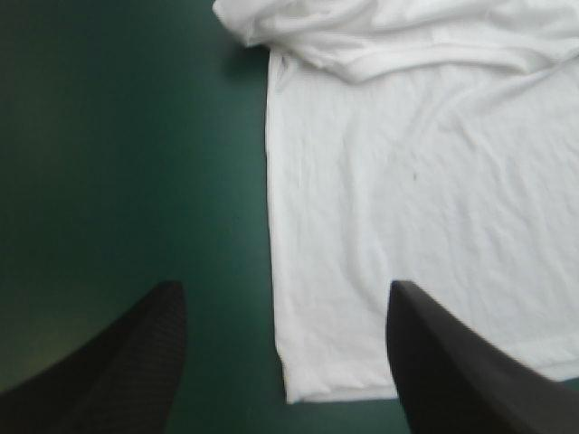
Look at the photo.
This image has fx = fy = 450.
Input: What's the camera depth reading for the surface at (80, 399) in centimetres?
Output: Approximately 6.7cm.
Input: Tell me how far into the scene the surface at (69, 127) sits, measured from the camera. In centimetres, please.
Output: Approximately 36.2cm.
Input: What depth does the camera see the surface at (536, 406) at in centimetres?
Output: Approximately 6.5cm.
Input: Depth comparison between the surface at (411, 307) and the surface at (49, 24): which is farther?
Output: The surface at (49, 24).
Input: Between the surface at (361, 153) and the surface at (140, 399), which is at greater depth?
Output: The surface at (361, 153).
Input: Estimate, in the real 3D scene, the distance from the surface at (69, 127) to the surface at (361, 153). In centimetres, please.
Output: Approximately 23.9cm.
